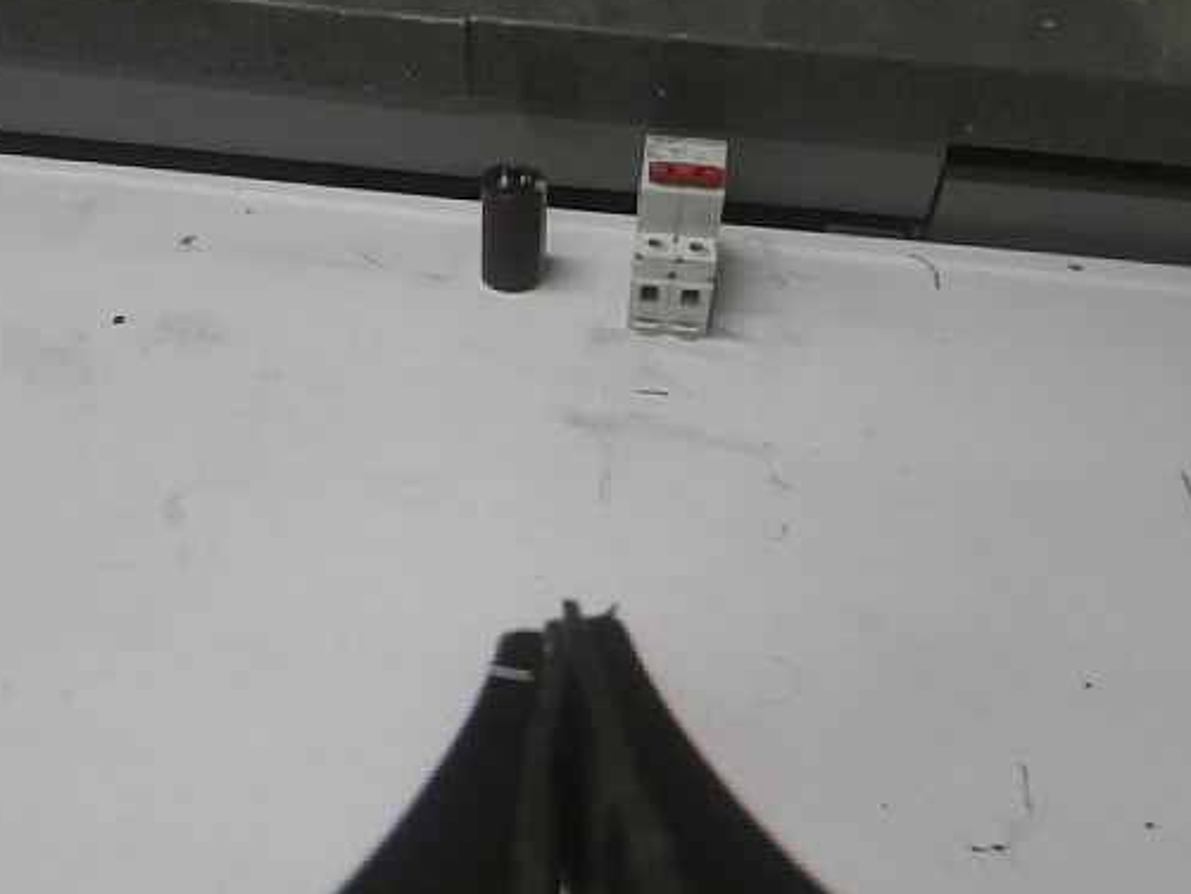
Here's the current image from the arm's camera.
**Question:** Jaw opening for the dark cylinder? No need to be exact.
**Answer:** 3 cm

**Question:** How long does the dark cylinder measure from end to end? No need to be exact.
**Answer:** 6 cm

